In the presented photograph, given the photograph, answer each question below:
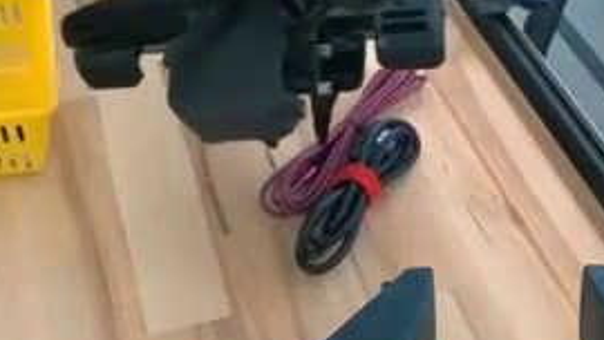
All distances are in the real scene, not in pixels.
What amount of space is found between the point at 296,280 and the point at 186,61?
0.145m

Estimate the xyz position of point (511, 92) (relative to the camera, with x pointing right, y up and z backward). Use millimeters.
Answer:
(158, 59, -534)

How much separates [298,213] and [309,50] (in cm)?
14.4

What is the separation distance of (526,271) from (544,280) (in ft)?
0.039

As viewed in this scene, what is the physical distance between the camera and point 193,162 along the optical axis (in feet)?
1.504

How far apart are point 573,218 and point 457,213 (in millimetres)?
80

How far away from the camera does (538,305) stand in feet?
1.335

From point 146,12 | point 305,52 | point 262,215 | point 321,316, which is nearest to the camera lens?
point 305,52

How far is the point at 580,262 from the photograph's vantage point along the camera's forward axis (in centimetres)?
43.0

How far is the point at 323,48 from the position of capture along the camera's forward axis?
35.7 centimetres

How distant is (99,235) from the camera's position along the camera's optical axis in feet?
1.366

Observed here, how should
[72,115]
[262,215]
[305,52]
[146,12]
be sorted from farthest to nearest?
[72,115] → [262,215] → [146,12] → [305,52]

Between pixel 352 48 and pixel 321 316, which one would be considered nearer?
pixel 352 48

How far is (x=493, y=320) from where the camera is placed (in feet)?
1.306

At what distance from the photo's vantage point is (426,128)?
1.633 feet

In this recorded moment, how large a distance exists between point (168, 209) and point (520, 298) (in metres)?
0.207

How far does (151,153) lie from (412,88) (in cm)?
18.2

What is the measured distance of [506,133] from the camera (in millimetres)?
502

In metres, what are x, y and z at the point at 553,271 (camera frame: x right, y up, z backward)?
(0.153, -0.062, -0.424)

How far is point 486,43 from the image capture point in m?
0.571

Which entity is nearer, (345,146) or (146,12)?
(146,12)

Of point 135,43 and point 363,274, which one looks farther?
point 363,274

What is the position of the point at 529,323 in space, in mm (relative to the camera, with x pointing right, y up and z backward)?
(129, -88, -399)
